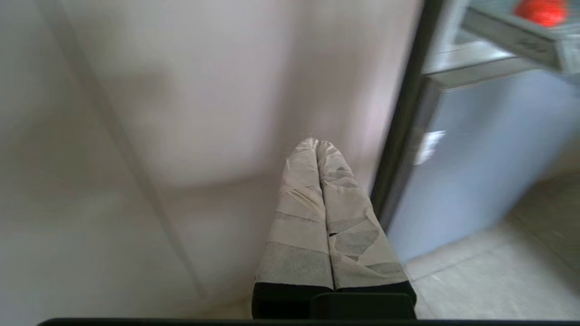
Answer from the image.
[request] Of point (555,193) and the cabinet at (181,113), which lies nearer to the camera?
[reply] That would be the cabinet at (181,113).
[request] From where the camera is, is point (184,200) the more distant one compared to point (224,242)? Answer yes or no.
[reply] no
[request] For point (118,147) and point (221,305), which is farther from the camera?
[reply] Point (221,305), by depth.
[request] What is the distance between the camera and point (538,64)?
[reply] 457 mm, roughly.
[request] What depth does the camera see point (515,27) at?
[reply] About 469 mm.
[request] Estimate the distance that separates point (184,200) and the cabinet at (181,113).
[reply] I get 202 mm.
